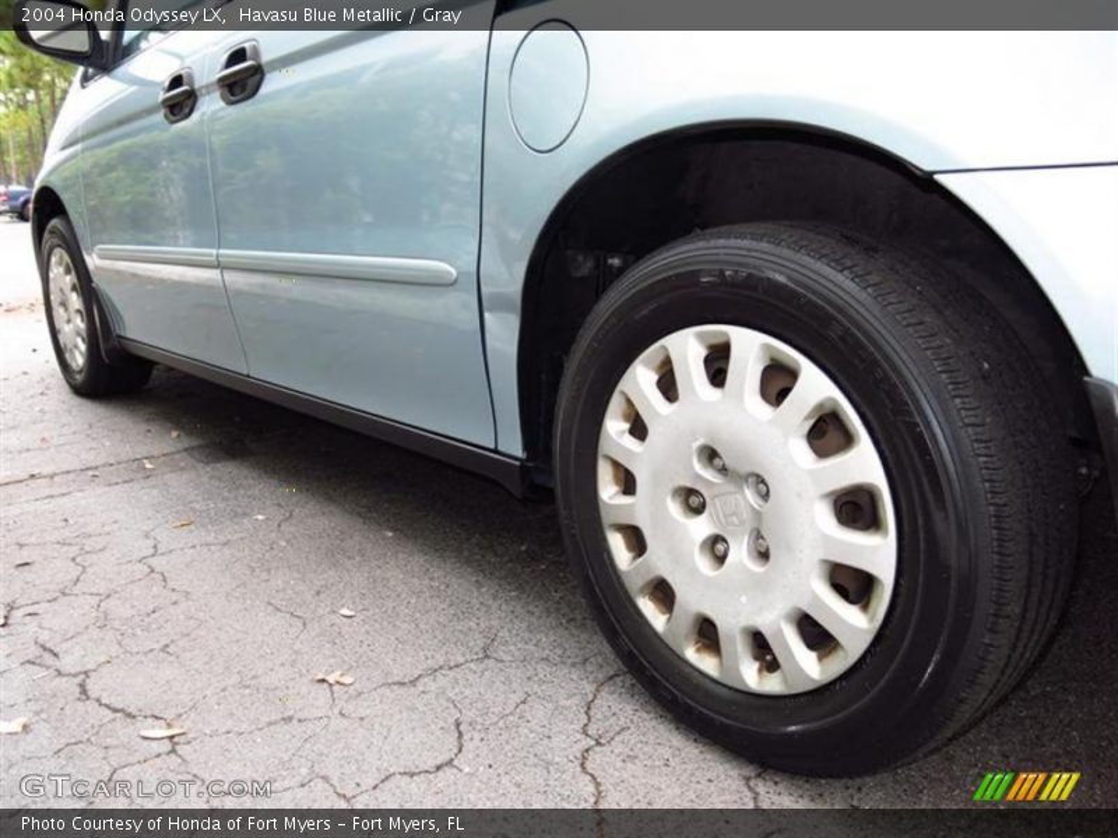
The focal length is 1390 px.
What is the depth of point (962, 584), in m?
1.41
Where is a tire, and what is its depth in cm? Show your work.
Pixel: (920, 497)
Edges: (672, 246), (957, 732)
Size in pixels = √((957 − 672)² + (732 − 246)²) = 563 px
True size ≈ 60.2 cm
Depth = focal length × true size / size in pixels = 1390 × 60.2 / 563 = 148.6 cm
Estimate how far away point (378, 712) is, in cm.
178.5
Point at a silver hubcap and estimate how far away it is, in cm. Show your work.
Pixel: (748, 510)
Edges: (678, 331), (818, 686)
Size in pixels = √((818 − 678)² + (686 − 331)²) = 382 px
True size ≈ 43.4 cm
Depth = focal length × true size / size in pixels = 1390 × 43.4 / 382 = 157.9 cm
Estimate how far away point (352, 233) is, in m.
2.05
